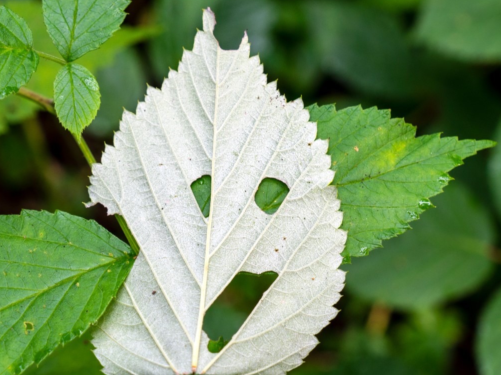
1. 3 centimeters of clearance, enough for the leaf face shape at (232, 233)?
no
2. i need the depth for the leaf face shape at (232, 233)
19.7 centimeters
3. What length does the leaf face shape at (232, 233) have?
9.1 centimeters
